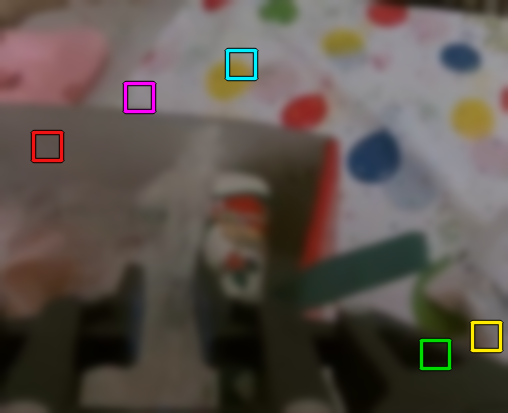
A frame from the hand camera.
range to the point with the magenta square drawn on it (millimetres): 416
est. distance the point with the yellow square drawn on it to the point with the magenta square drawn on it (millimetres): 338
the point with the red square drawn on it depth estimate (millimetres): 274
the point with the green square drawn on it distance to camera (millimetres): 78
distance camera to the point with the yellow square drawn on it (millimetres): 208
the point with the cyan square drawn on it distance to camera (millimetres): 424
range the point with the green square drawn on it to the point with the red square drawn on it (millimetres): 258
